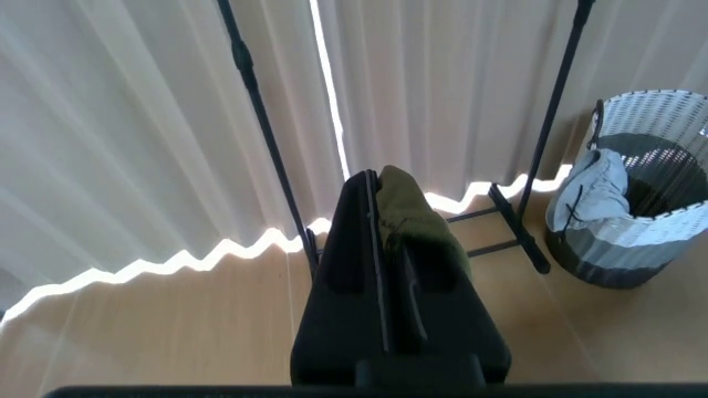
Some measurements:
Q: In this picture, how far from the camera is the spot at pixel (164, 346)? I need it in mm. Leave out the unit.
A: 1214
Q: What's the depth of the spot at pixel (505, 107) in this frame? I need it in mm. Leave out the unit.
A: 1172
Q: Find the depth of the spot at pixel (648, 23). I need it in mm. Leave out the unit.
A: 1032
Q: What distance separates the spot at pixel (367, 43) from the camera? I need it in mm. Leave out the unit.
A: 956
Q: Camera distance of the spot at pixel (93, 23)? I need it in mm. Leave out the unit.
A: 802
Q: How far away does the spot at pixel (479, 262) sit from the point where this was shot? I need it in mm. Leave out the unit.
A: 1254
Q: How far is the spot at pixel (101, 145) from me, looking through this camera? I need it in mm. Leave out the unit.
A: 996
